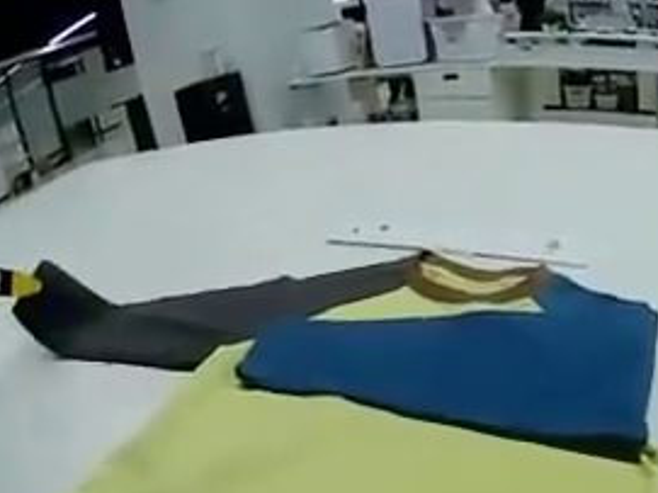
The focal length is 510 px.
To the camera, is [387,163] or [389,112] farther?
[389,112]

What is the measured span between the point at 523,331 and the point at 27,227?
1.215 metres

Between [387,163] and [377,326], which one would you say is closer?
[377,326]

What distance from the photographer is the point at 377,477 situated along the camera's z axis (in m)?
0.273

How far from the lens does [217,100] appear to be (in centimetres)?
265.7

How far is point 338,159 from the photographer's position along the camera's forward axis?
0.963 metres

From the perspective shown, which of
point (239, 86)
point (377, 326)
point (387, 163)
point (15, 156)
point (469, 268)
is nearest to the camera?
point (377, 326)

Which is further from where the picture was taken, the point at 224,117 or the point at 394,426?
the point at 224,117

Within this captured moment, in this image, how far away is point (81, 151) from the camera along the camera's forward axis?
5277 millimetres

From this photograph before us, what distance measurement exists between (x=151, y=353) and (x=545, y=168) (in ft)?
1.954

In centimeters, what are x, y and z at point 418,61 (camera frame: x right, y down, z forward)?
(41.1, -89.6, 232.0)

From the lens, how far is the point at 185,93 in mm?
2708

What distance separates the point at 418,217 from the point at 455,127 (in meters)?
0.495

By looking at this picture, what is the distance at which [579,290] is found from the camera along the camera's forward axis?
399mm

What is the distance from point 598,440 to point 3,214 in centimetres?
175.4

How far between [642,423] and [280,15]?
308.2cm

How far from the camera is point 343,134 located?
1154 mm

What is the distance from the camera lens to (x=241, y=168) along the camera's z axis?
3.461 ft

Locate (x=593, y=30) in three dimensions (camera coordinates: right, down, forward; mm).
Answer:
(2551, -2267, 4311)

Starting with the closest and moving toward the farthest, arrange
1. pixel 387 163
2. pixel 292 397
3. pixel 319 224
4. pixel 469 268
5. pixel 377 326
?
1. pixel 292 397
2. pixel 377 326
3. pixel 469 268
4. pixel 319 224
5. pixel 387 163

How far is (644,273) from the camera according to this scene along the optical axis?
411 millimetres

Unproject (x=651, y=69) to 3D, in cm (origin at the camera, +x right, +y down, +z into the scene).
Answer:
(133.5, -81.3, 177.6)

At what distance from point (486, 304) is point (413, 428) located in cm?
14.6
